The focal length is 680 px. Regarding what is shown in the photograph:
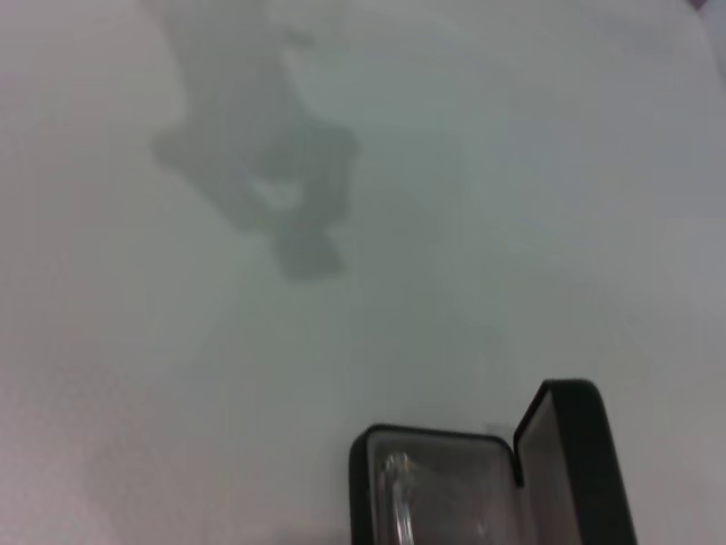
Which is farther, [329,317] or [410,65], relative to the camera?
[410,65]

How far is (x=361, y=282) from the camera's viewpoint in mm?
300

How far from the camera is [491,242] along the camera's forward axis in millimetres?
350

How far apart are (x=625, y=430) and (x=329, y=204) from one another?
0.577 ft

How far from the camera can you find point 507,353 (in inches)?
12.55

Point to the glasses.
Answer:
[396,487]

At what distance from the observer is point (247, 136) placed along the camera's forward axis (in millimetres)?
310

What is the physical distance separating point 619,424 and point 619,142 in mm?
201

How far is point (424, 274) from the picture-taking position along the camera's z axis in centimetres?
32.0

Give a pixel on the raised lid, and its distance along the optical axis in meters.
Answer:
(573,467), 0.214 meters

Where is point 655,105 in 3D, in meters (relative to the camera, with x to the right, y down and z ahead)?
(0.201, -0.120, 0.490)

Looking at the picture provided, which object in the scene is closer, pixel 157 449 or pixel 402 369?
pixel 157 449

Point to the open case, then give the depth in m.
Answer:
(369,455), 0.251 m

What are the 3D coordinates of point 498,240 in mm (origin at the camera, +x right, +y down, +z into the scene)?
(66, -18, 353)

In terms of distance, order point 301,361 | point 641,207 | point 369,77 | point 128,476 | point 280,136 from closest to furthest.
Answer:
1. point 128,476
2. point 301,361
3. point 280,136
4. point 369,77
5. point 641,207

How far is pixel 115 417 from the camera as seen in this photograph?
0.228 meters

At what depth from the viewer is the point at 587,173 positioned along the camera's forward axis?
0.414 m

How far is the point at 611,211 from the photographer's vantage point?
40.7cm

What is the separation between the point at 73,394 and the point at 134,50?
15.8 centimetres

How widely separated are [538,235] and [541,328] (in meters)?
0.057
